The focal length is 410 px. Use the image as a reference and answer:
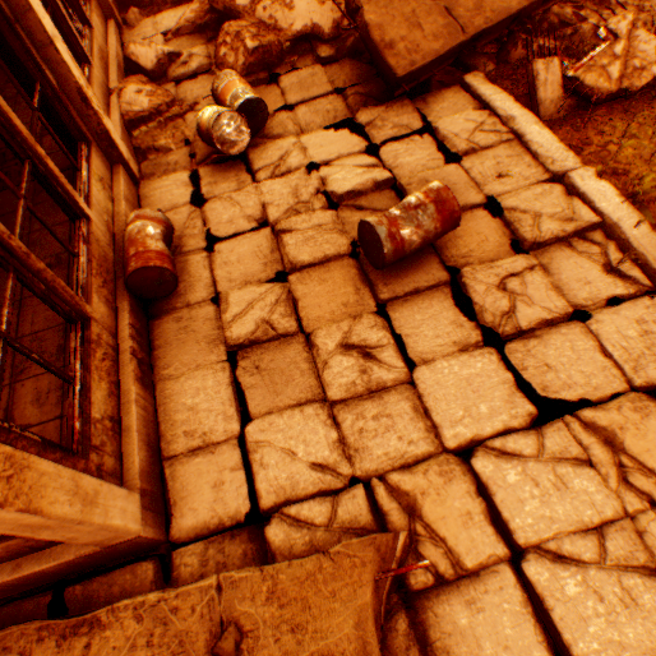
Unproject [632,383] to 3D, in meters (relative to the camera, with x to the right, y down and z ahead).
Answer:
(2.61, 0.49, 3.61)

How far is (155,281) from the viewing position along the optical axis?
4.43 m

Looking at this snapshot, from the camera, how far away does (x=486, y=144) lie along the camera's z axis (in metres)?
5.40

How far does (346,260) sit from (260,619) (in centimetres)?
348

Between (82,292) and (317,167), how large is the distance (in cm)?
340

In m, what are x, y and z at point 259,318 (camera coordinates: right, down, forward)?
(-0.74, -0.09, 4.34)

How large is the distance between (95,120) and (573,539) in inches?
264

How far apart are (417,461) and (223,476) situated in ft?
5.64

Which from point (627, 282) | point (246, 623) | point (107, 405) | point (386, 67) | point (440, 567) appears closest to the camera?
point (246, 623)

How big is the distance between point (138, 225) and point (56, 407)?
212 centimetres

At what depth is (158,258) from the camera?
14.3 ft

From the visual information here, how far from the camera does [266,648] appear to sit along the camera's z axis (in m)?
2.45

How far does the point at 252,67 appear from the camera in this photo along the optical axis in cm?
714

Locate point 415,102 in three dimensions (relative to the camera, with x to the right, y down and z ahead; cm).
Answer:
(126, -328, 624)

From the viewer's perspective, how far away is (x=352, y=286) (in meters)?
4.49

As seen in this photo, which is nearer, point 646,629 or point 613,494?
point 646,629

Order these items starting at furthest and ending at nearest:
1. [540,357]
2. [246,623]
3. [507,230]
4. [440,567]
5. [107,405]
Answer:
[507,230], [540,357], [107,405], [440,567], [246,623]

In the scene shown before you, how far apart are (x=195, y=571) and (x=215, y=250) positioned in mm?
3519

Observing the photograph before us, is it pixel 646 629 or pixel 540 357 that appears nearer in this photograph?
pixel 646 629

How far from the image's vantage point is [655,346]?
374 cm

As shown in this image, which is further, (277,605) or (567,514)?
(567,514)

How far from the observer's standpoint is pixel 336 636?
2.44 metres

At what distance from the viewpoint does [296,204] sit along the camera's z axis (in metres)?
5.31
